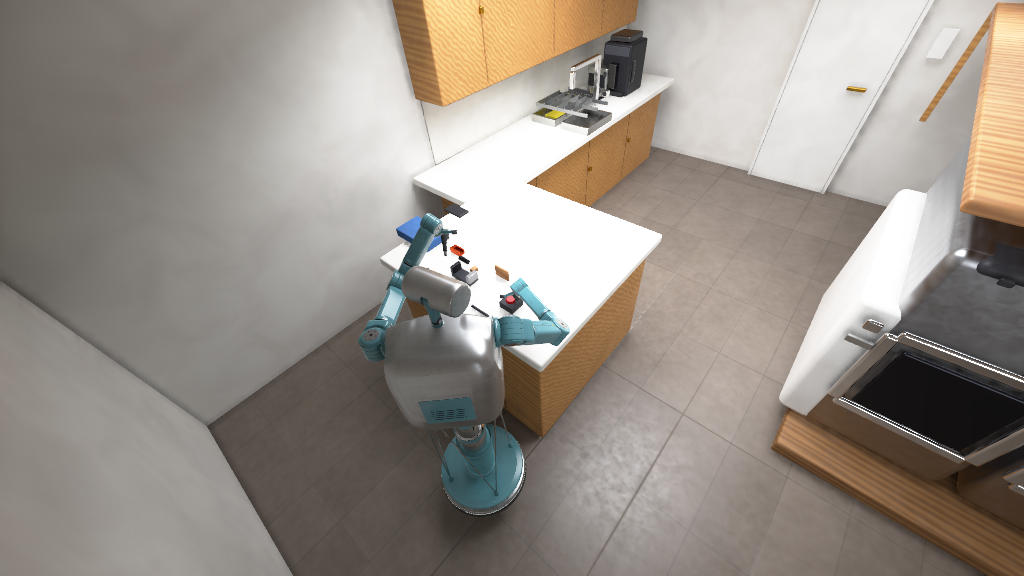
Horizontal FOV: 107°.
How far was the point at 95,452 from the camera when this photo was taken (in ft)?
4.37

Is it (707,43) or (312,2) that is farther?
(707,43)

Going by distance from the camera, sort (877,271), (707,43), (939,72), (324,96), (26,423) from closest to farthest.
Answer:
(26,423)
(877,271)
(324,96)
(939,72)
(707,43)

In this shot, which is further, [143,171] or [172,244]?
[172,244]

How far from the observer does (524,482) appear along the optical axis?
2.09m

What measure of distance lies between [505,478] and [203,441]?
1904 mm

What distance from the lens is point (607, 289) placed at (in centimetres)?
203.2

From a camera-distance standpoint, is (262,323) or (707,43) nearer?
(262,323)

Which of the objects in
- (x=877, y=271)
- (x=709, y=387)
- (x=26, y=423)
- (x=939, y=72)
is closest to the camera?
(x=26, y=423)

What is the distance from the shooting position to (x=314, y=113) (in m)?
2.33

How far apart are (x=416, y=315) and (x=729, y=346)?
2.27m

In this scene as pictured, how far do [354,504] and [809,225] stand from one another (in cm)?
445.9

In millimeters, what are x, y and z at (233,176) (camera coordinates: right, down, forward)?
(-1559, -624, 2149)

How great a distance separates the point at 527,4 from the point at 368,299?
8.452 ft

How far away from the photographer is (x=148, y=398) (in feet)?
6.96

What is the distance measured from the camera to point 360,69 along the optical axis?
2416 mm

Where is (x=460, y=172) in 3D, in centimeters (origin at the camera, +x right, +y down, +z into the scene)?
(-40.9, -91.7, 304.9)

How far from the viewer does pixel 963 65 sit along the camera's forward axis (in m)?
2.78

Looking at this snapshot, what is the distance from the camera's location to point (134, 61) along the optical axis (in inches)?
66.40

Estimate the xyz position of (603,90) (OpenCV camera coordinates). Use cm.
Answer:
(93.5, -201.9, 392.3)

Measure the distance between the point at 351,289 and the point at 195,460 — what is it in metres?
1.44

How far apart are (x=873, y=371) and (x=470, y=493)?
2.07 meters

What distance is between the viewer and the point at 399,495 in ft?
7.39
